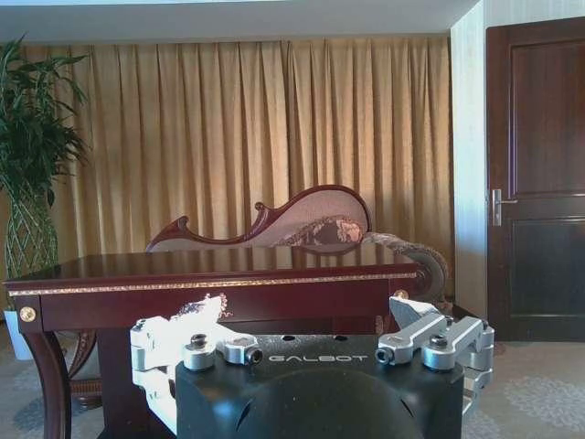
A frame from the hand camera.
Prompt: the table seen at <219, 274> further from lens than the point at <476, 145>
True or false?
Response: false

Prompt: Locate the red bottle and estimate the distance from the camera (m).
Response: not in this picture

